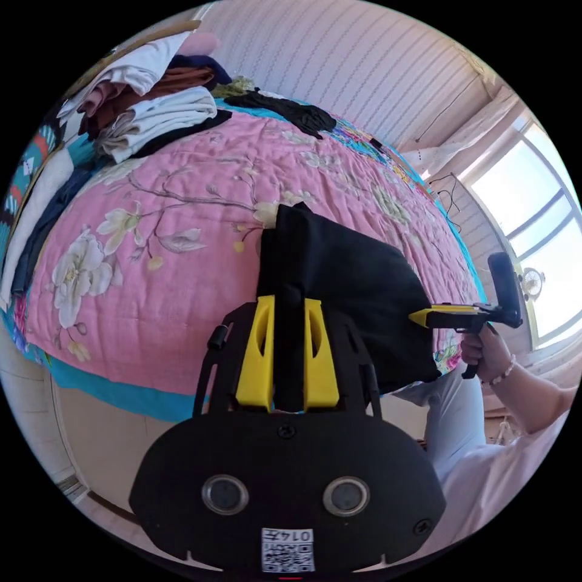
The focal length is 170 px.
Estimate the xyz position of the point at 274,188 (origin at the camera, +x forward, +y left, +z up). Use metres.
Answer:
(0.285, 0.036, 0.208)

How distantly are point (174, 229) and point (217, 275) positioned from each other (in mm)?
99

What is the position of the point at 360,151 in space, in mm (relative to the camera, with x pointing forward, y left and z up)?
(684, -365, 799)

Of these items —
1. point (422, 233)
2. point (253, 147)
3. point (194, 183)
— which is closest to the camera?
point (194, 183)

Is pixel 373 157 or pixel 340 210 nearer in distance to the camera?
pixel 340 210

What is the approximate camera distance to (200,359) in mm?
164

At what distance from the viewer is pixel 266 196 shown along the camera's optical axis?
26.8cm

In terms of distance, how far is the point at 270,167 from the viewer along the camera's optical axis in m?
0.314

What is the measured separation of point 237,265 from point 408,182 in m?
1.209

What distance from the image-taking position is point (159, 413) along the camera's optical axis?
12.6 cm

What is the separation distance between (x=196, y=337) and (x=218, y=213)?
0.589 ft

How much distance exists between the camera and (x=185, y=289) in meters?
0.178

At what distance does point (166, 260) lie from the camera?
0.177 m

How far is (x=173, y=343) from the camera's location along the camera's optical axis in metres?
0.157

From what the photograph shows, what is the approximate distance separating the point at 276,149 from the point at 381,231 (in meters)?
0.360

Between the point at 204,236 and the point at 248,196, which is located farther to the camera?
the point at 248,196

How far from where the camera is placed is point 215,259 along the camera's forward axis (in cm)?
20.4

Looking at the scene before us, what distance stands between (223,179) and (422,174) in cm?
210.6

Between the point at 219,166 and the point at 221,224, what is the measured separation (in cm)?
16.7

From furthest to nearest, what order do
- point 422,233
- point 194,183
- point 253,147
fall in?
point 422,233 > point 253,147 > point 194,183

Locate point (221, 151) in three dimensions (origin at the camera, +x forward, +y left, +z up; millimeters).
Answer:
(287, 168, 340)

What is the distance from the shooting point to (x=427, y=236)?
0.516 m

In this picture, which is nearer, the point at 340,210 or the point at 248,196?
the point at 248,196
